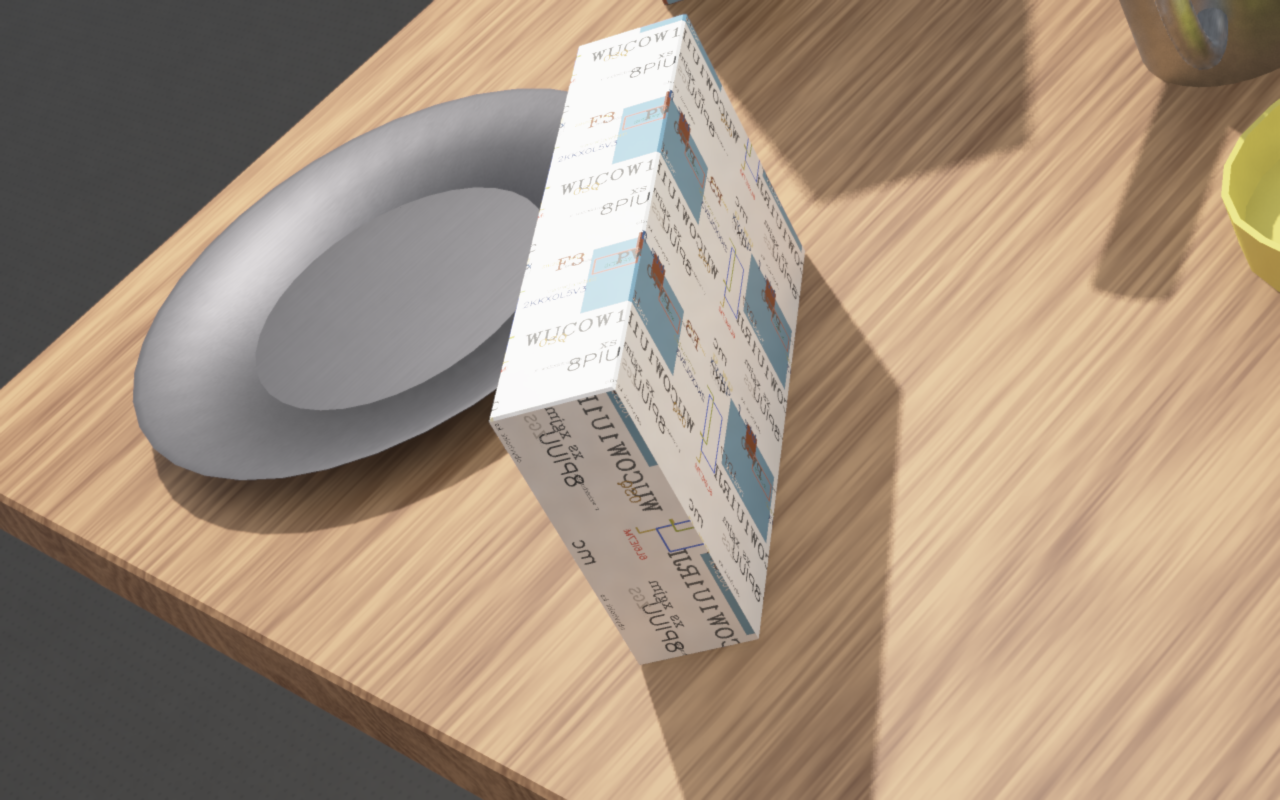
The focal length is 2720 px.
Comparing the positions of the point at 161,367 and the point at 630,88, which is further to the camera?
the point at 161,367

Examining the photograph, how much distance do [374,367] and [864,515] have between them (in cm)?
22.6

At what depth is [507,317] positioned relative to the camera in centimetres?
92.4

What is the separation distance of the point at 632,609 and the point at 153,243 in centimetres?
172.1

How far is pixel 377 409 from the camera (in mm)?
908

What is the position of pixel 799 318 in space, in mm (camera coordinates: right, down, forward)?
(50, -26, 861)

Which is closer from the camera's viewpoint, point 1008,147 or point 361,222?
point 1008,147

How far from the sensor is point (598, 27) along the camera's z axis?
3.463ft

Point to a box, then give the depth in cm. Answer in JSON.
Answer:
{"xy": [656, 345], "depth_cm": 73.7}

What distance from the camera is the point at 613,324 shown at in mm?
722

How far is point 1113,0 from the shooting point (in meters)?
0.919

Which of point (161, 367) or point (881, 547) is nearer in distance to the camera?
point (881, 547)

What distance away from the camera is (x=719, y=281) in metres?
0.799

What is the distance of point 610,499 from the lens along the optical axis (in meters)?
0.728

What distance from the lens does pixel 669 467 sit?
2.377ft

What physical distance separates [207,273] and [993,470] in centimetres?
36.4

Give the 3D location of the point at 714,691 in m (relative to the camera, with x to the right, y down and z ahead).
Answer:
(0.021, 0.080, 0.750)

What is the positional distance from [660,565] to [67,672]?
1318 millimetres
